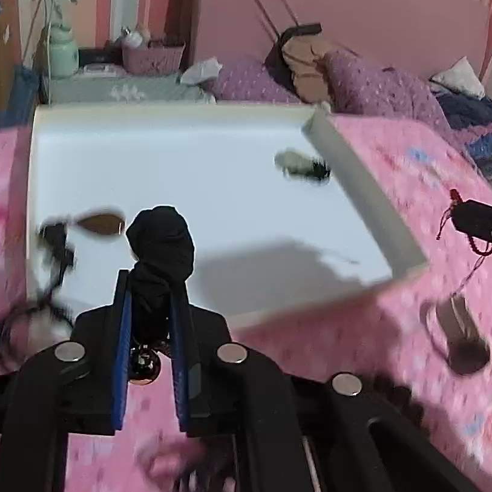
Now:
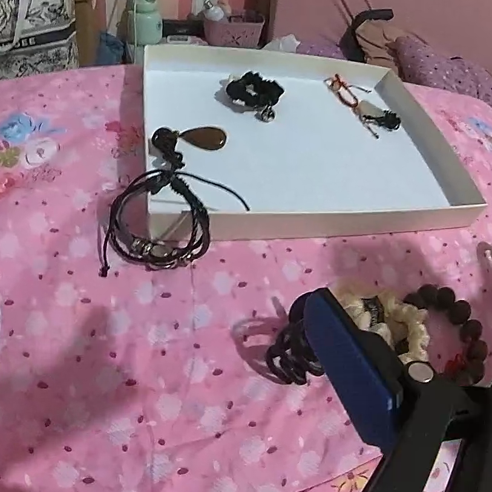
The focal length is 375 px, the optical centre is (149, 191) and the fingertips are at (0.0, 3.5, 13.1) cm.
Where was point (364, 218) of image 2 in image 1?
[287, 311]
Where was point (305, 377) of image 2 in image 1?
out of view
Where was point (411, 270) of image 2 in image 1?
[344, 354]
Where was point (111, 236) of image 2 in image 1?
out of view
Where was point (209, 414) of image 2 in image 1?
out of view
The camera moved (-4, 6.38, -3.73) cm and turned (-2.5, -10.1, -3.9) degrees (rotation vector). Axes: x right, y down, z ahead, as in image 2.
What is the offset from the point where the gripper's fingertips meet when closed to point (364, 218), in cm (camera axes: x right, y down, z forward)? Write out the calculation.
Same point in image 1: (287, 311)
Lens distortion: too large to triangulate
Estimated depth: about 26.7 cm
Right of the camera: about 17.4 cm
Down from the camera: about 2.2 cm
From the fingertips = (right, down, depth) - fingertips = (17.4, 2.2, 26.7) - (0.0, 3.5, 13.1) = (17.4, -1.3, 13.6) cm
Would closing now pinch that exact spot? no
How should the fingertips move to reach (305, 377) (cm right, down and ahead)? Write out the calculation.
Same point in image 1: out of view, so can't triangulate
Estimated depth: about 20.1 cm
Right of the camera: about 9.9 cm
Down from the camera: about 11.8 cm
From the fingertips = (right, down, depth) - fingertips = (9.9, 11.8, 20.1) - (0.0, 3.5, 13.1) = (9.9, 8.3, 7.0) cm
Would closing now pinch that exact spot? no
